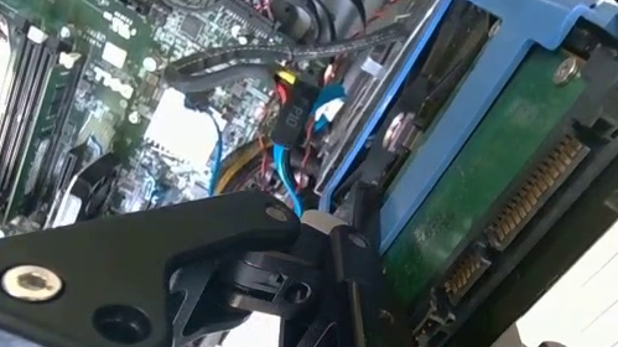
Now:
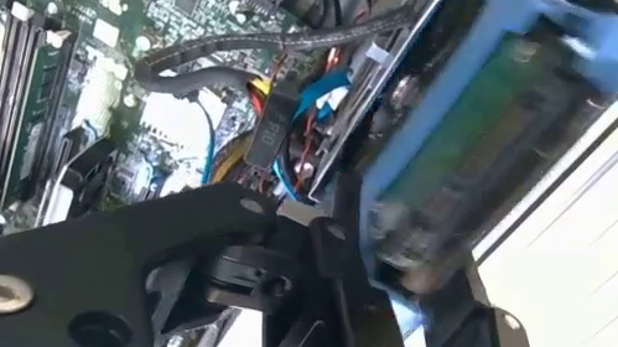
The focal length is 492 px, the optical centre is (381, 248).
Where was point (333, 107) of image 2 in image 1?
[329, 118]
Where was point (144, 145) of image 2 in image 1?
[146, 160]
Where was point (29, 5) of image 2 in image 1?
[43, 29]
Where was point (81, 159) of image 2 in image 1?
[87, 172]
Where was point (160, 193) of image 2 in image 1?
[161, 205]
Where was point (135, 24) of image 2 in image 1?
[142, 47]
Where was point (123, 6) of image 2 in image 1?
[131, 31]
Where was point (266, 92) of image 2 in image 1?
[292, 81]
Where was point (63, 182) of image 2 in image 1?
[73, 192]
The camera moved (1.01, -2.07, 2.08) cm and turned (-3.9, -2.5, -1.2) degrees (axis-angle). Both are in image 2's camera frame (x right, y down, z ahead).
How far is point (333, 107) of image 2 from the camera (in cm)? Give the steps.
In image 1: (329, 118)
Lens distortion: small
Without the rotation = (329, 118) rotated by (3.9, 2.5, 1.2) degrees = (353, 81)
Disparity in y = 81 - 107 = -26 px
Pixels from centre = 81 - 248 = -167 px
Depth = (focal length * move down - pixels from centre * move ahead) / disparity = (492 * (-2.07) - (-167) * 2.08) / (-26) = (-1018.44 - (-347.36)) / (-26) = -671.08 / (-26) = 25.8 cm
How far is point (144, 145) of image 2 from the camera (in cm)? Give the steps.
In image 1: (146, 160)
Lens distortion: small
Without the rotation = (146, 160) rotated by (3.9, 2.5, 1.2) degrees = (171, 122)
Disparity in x = 171 - 144 = 27 px
Pixels from centre = 171 - 381 = -210 px
Depth = (focal length * move right - pixels from centre * move ahead) / disparity = (492 * 1.01 - (-210) * 2.08) / 27 = (496.92 - (-436.8)) / 27 = 933.72 / 27 = 34.6 cm
